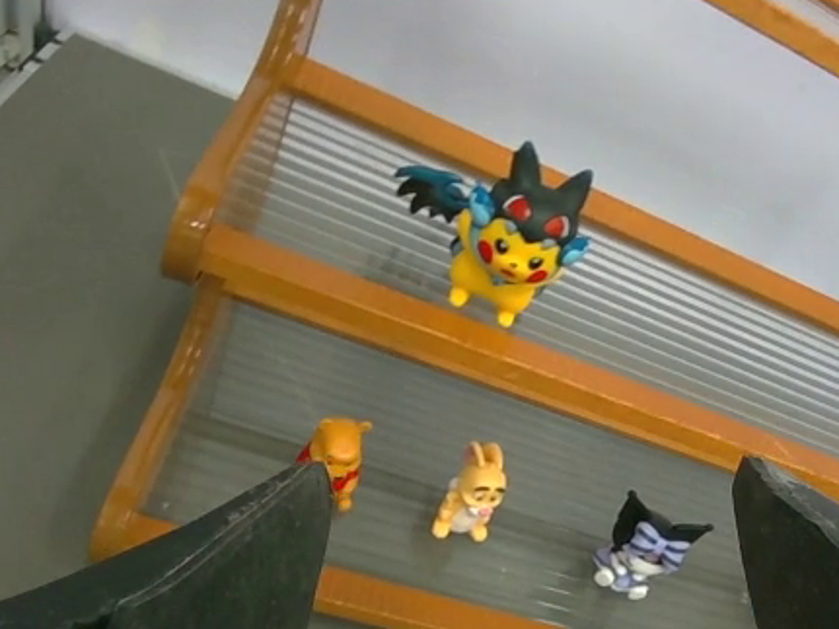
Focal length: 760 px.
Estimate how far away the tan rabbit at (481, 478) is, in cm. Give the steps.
Real span ≈ 5.0 cm
Edges: (458, 532), (497, 444)
Span in the image = sqrt((497 - 458)^2 + (532 - 444)^2) = 96 px
Distance = focal length * real span / span in the image = 760 * 5.0 / 96 = 39.6 cm
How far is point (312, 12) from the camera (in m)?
0.304
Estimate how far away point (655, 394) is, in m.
0.311
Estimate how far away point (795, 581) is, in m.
0.113
